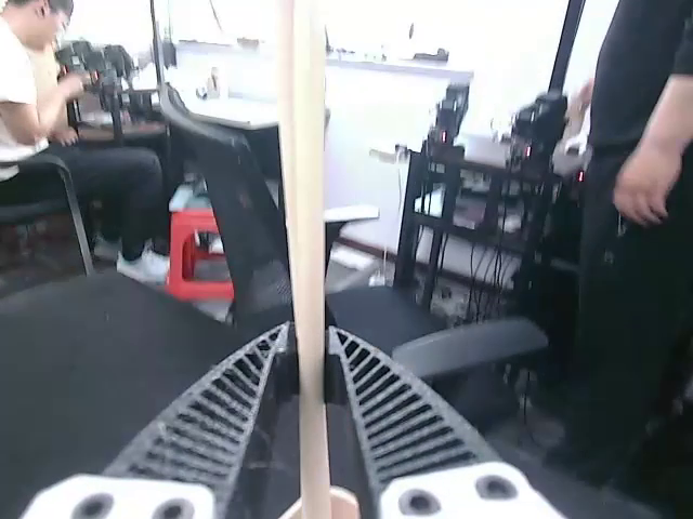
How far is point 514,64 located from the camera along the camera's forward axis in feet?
5.570

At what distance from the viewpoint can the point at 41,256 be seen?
1672 mm

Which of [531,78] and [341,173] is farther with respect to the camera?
[341,173]

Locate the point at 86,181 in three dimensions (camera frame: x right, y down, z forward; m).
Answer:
(-0.733, -0.205, 1.424)

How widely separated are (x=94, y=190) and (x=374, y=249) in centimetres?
110.0

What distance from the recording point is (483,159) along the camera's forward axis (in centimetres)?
119.6

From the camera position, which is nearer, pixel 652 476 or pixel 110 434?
pixel 110 434

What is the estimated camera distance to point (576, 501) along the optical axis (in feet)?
1.254

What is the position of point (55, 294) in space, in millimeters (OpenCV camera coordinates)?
(-328, 49, 570)

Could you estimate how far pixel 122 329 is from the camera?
522mm

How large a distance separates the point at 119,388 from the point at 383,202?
175.1 centimetres

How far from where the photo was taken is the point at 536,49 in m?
1.652

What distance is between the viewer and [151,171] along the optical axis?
154.5 cm

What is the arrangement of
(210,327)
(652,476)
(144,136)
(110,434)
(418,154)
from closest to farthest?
(110,434) < (210,327) < (652,476) < (418,154) < (144,136)

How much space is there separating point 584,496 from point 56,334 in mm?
510

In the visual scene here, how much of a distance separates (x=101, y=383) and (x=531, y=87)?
166.9 cm

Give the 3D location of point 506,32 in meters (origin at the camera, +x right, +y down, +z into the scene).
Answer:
(0.563, -0.745, 1.677)

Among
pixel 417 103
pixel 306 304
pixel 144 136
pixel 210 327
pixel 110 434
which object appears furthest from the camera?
pixel 417 103

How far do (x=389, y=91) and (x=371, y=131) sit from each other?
0.569 feet

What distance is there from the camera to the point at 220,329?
53.2 centimetres

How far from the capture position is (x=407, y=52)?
1.870m

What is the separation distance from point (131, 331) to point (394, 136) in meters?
1.640

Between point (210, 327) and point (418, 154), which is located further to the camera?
point (418, 154)
